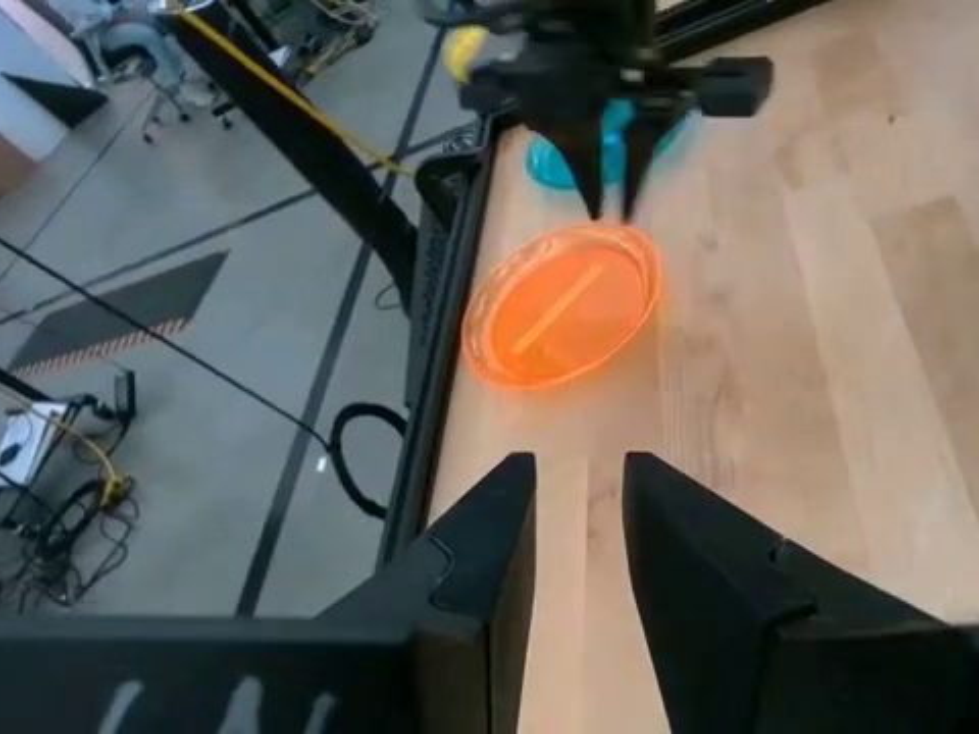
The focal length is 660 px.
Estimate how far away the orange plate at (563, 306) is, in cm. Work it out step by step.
Actual size: about 16.1 cm
Edges: (470, 364), (653, 249)
Apparent size = sqrt((653 - 470)^2 + (364 - 249)^2) = 216 px
Distance from the camera = focal length * actual size / apparent size = 660 * 16.1 / 216 = 49.2 cm
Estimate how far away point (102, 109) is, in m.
5.686
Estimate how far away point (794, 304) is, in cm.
40.7
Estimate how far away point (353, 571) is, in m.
1.654
